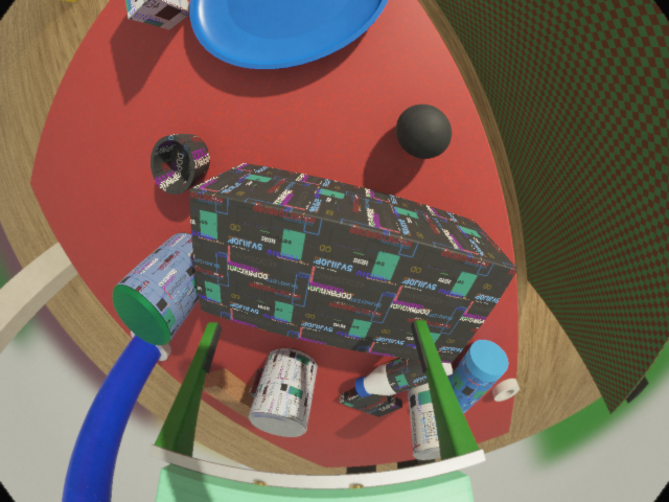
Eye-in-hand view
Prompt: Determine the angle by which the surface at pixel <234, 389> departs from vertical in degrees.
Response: 1°.

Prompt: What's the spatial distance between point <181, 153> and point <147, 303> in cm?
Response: 14.4 centimeters.

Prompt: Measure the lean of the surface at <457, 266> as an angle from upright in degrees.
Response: 90°.

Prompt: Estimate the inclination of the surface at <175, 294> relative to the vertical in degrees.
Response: 0°.

